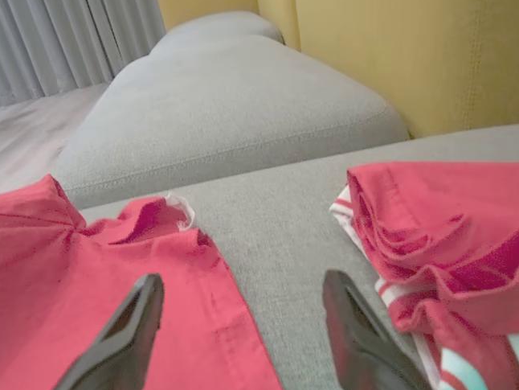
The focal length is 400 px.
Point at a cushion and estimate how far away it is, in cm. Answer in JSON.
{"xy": [227, 107], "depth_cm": 60.2}
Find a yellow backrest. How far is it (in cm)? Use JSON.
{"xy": [499, 26], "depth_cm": 42.6}
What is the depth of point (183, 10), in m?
2.462
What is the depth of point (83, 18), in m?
3.123
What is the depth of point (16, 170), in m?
1.782
